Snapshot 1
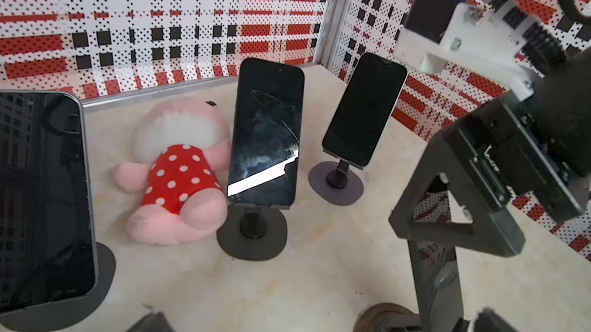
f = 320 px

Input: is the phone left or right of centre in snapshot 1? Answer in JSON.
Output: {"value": "left"}
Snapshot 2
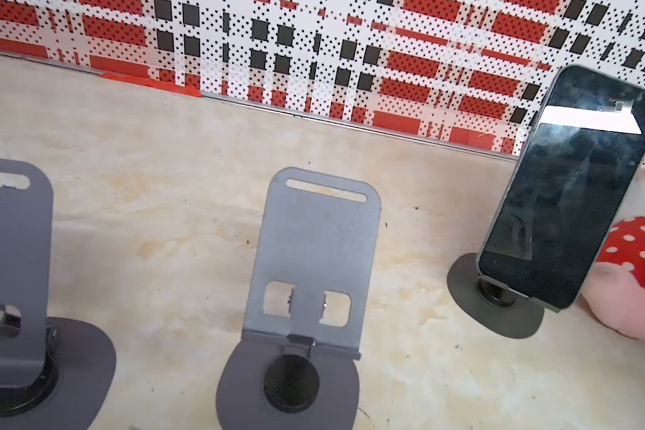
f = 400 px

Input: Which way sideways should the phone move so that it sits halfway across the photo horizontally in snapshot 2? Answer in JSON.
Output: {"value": "left"}
